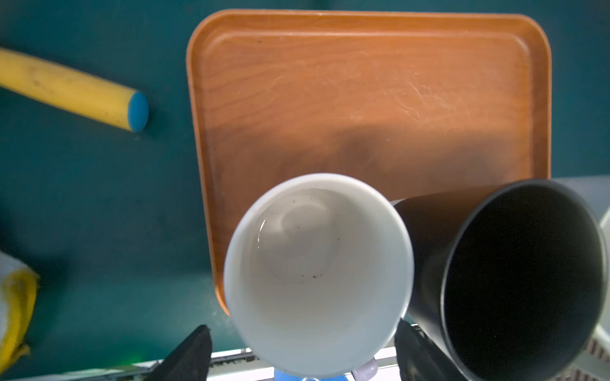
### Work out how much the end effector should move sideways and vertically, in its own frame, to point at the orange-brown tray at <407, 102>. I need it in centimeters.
9.2 cm right; 8.2 cm up

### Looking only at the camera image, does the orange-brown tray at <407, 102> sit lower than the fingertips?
no

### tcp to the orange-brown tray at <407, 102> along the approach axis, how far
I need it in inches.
5.3 in

